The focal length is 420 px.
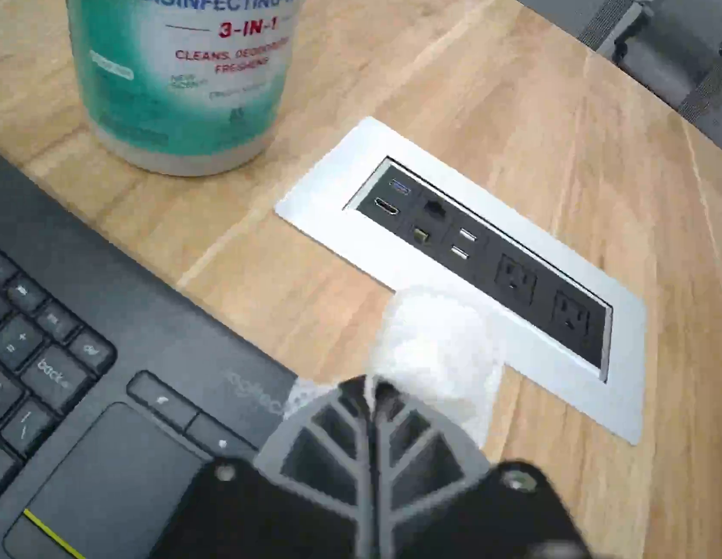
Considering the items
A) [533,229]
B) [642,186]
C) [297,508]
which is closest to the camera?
[297,508]

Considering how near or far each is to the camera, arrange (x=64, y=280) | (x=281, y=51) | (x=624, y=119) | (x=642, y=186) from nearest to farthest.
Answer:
(x=64, y=280) < (x=281, y=51) < (x=642, y=186) < (x=624, y=119)

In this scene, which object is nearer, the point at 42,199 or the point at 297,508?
the point at 297,508

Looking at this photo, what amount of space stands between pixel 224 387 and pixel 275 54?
0.475 ft

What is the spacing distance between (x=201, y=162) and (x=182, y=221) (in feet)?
0.105

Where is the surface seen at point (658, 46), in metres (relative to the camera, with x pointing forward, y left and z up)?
(1.638, -1.345, 1.057)

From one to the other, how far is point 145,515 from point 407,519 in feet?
0.343

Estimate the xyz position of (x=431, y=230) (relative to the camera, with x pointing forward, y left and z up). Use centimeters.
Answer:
(25.2, -4.3, 3.0)

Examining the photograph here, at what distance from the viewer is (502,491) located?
6.4 centimetres

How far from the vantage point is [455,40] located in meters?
0.419

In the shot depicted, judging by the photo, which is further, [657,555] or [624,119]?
[624,119]

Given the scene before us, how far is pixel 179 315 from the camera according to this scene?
15.5 cm

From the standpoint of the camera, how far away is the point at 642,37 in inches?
64.68

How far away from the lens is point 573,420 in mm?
216

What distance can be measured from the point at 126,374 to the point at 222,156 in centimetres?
11.9

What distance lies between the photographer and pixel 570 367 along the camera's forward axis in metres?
0.234

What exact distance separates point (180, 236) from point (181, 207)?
0.059ft

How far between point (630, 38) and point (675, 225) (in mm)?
1831

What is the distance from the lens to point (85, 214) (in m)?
0.185

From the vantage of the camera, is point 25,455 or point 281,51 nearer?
point 25,455

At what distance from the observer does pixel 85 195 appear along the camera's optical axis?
190mm

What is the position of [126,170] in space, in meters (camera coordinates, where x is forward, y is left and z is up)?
(0.204, 0.119, 0.055)

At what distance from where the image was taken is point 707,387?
27.0 centimetres
